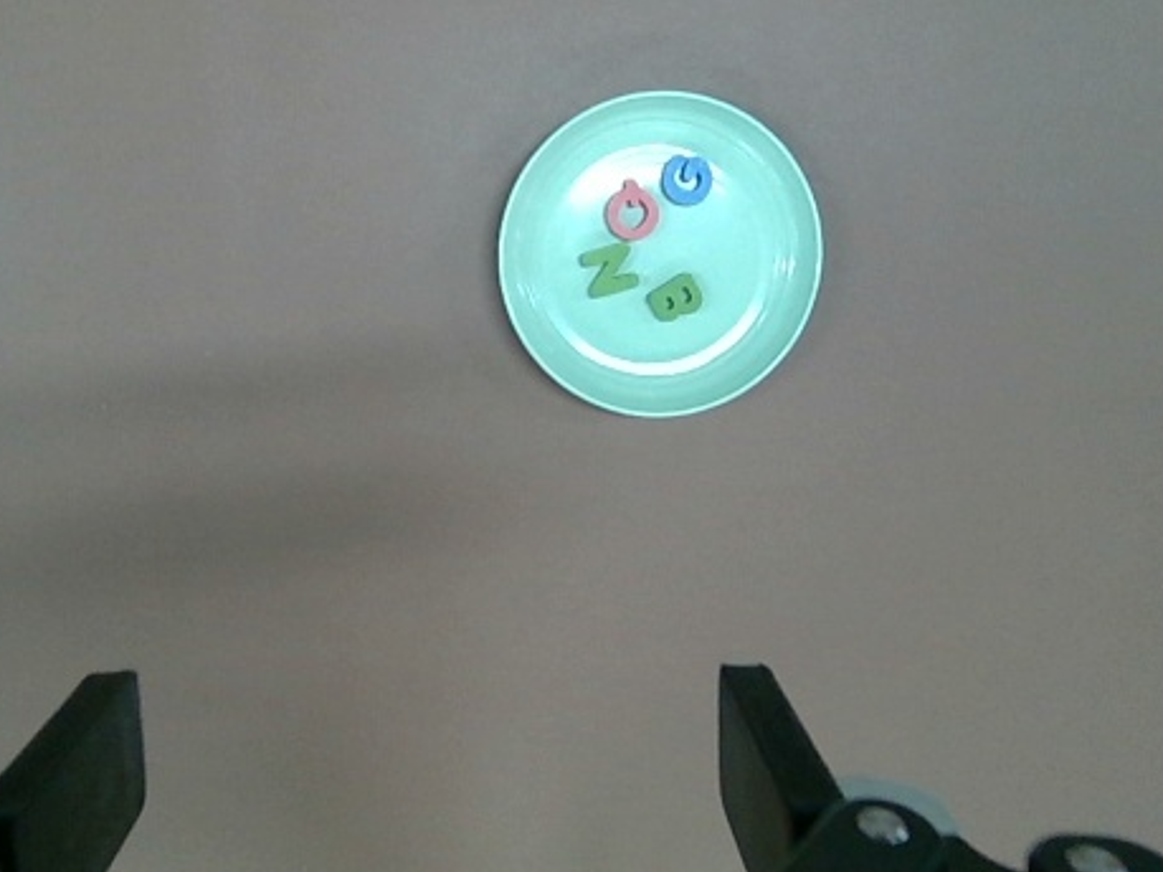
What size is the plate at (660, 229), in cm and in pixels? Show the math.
Actual size ≈ 19.7 cm
Edges: (661, 92), (661, 416)
Size in pixels = 416 − 92 = 324 px
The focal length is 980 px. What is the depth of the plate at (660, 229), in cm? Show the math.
Depth = focal length × actual size / size in pixels = 980 × 19.7 / 324 = 59.6 cm
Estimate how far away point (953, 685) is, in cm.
65.3
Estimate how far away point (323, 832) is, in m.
0.65
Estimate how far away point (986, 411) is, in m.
0.63
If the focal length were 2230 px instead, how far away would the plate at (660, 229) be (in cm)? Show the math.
Depth = focal length × actual size / size in pixels = 2230 × 19.7 / 324 = 135.6 cm
